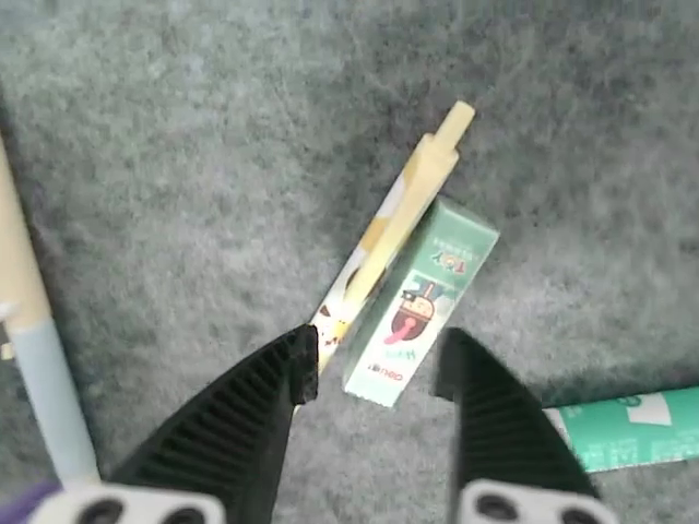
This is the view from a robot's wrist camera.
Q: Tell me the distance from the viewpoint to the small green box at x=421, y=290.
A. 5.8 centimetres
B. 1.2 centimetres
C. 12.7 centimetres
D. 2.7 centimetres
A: C
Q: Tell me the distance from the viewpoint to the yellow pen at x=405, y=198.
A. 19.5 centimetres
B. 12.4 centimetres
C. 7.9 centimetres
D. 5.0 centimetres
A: B
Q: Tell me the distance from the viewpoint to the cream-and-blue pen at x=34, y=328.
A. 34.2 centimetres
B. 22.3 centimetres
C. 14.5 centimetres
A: C
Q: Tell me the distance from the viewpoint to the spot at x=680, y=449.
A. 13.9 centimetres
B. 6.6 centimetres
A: A
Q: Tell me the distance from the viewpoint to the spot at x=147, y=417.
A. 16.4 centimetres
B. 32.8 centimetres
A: A
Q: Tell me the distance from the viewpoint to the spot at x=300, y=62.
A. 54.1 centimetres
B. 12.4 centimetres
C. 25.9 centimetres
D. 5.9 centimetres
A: B
